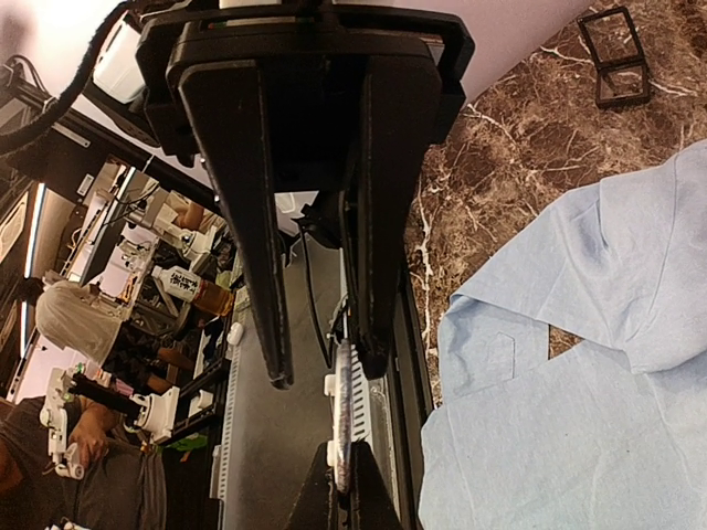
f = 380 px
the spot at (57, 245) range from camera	143.1 in
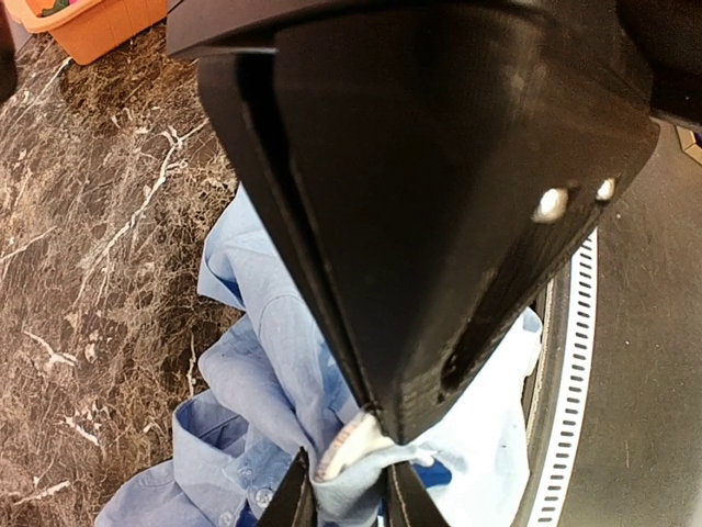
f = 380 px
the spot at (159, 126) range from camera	13.3 in
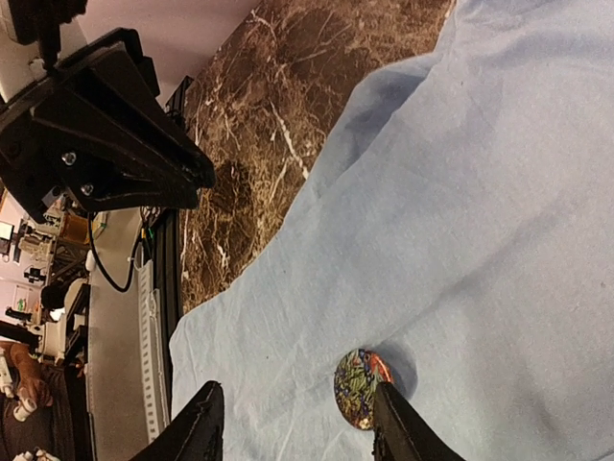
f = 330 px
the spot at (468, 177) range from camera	5.6 in
